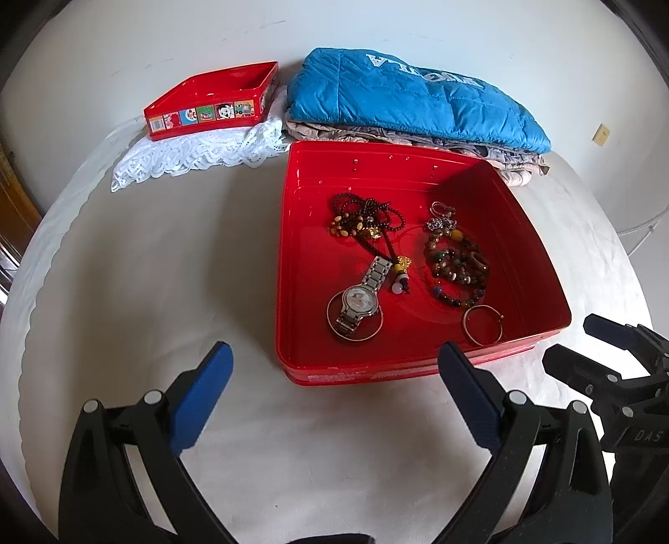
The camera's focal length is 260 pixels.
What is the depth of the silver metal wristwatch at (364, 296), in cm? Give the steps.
Actual size ≈ 3.0 cm
Edge pixels: (352, 285), (378, 310)
Size in pixels = √((378 − 352)² + (310 − 285)²) = 36 px
Distance = focal length × actual size / size in pixels = 260 × 3.0 / 36 = 21.7 cm
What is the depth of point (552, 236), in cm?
30.7
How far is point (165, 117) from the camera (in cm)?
30.9
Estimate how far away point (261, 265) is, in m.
0.24
